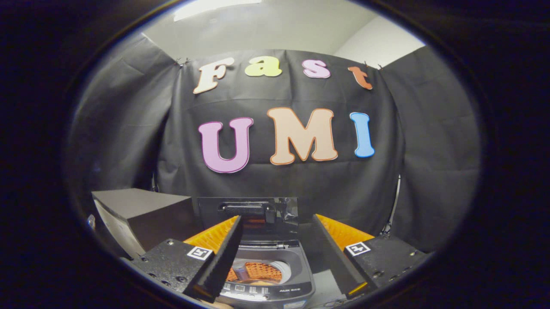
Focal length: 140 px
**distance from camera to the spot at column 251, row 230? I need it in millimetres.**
438 millimetres

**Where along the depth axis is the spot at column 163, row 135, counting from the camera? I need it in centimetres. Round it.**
64 centimetres

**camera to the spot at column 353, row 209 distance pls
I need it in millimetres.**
670 millimetres

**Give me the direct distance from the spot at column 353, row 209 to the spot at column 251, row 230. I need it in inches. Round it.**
23 inches

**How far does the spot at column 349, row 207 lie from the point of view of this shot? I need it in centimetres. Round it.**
67 centimetres

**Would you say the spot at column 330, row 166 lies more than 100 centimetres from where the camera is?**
no

